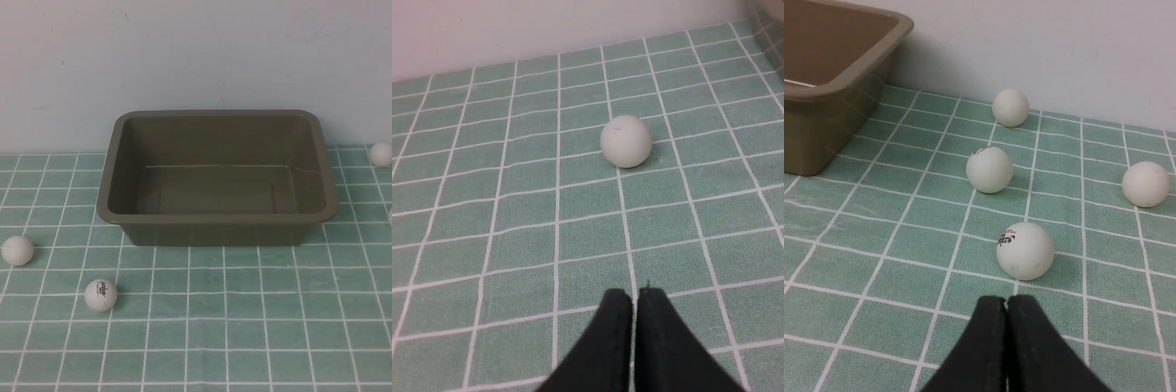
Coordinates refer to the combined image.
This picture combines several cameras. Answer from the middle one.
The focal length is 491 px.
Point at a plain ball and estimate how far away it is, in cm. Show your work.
Position in the image: (625, 141)
Opposite edges: (607, 160), (645, 122)
Size in pixels = √((645 - 607)² + (160 - 122)²) = 54 px
True size ≈ 4.0 cm
Depth = focal length × true size / size in pixels = 491 × 4.0 / 54 = 36.4 cm
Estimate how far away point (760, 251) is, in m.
0.303
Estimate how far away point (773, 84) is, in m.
0.449
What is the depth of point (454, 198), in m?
0.387
